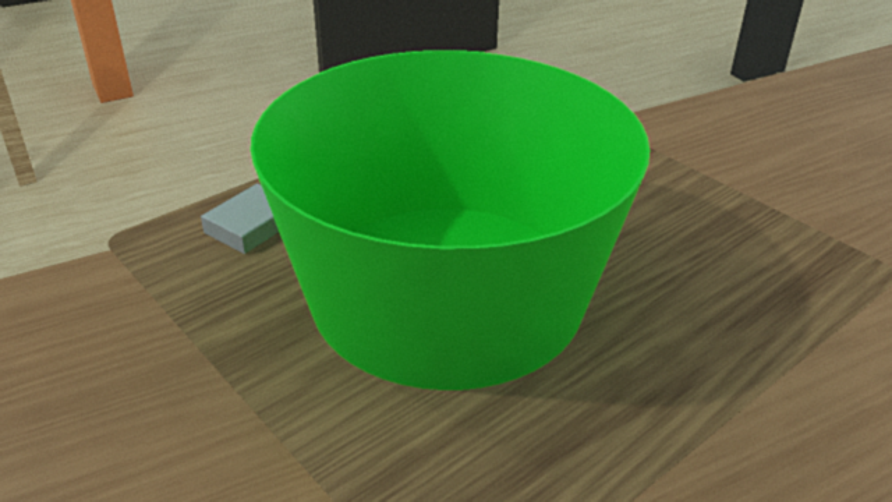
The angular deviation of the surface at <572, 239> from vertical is 11 deg.
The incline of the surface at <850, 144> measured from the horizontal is 0 deg.
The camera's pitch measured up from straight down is 53 deg.
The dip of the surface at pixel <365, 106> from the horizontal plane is 79 deg.
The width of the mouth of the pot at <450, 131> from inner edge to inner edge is 224 millimeters.
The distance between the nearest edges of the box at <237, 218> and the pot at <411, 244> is 43 millimeters.
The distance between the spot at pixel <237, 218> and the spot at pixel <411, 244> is 239 millimeters.
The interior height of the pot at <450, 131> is 114 millimeters.
